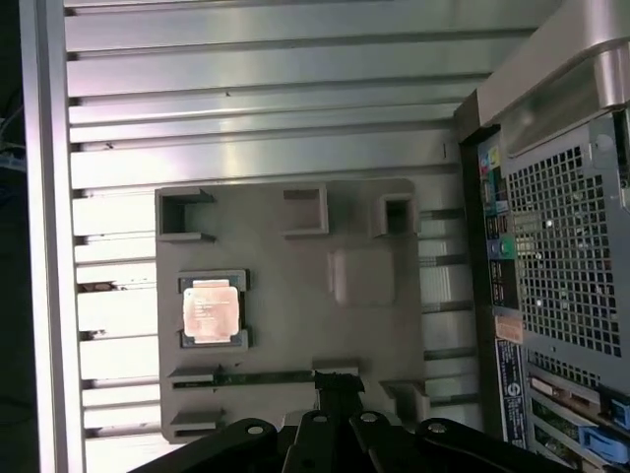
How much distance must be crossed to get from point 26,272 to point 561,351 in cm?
131.3

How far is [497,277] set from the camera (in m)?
0.306

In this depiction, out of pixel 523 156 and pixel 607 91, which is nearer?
pixel 607 91

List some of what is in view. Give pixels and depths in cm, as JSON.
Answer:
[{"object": "tray", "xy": [296, 326], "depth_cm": 32.1}]

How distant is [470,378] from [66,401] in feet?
1.108

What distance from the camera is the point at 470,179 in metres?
0.319

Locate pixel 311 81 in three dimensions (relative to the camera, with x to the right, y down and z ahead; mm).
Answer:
(-2, -140, 338)

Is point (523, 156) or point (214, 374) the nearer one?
point (523, 156)

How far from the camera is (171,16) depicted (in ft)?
1.105

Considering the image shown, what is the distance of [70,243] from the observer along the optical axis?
0.324 metres

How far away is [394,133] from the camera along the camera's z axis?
338 millimetres

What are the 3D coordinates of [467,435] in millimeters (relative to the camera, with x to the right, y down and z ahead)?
(42, 53, 105)

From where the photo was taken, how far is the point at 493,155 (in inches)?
11.68

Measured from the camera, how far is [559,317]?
0.236 meters

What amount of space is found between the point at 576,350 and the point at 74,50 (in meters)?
0.437

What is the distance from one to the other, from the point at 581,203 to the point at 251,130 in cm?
24.7

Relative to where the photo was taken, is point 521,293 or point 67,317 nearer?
point 521,293

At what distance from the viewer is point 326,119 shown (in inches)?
13.28
